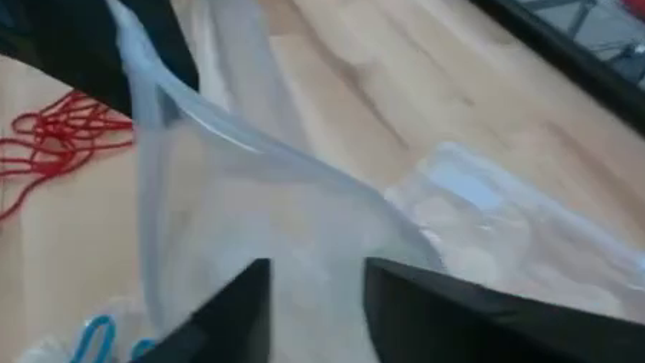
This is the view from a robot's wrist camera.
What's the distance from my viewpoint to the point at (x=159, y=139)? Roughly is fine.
9 cm
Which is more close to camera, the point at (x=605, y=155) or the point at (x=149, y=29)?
the point at (x=149, y=29)
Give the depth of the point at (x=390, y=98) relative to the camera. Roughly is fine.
39 cm
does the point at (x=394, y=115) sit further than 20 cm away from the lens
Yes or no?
yes
